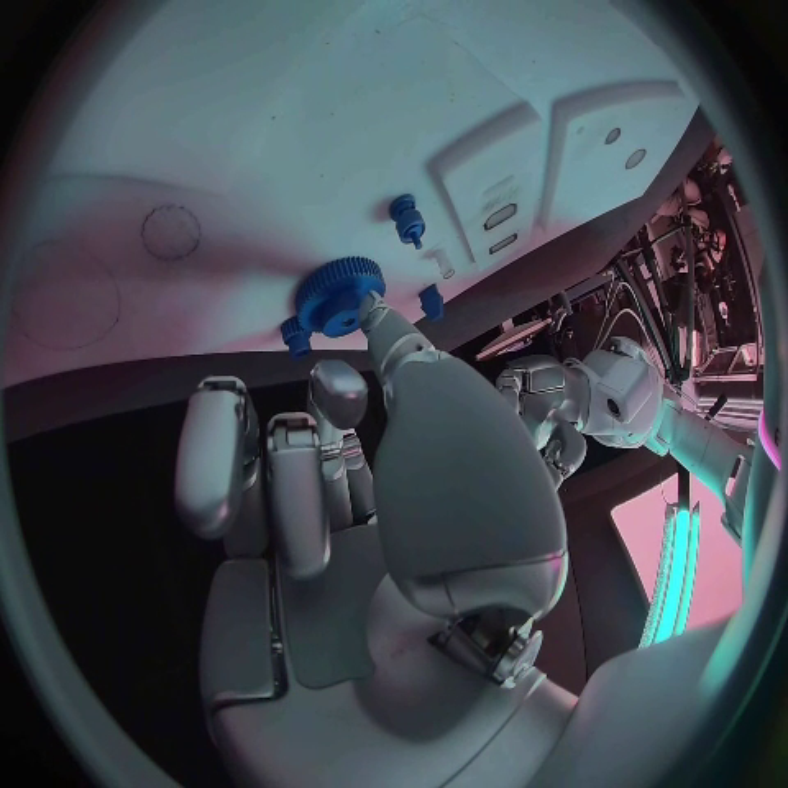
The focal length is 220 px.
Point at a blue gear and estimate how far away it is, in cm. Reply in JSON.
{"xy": [329, 299], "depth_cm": 12.6}
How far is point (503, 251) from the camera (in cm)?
16.0
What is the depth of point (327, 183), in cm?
6.9
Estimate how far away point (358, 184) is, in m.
0.08
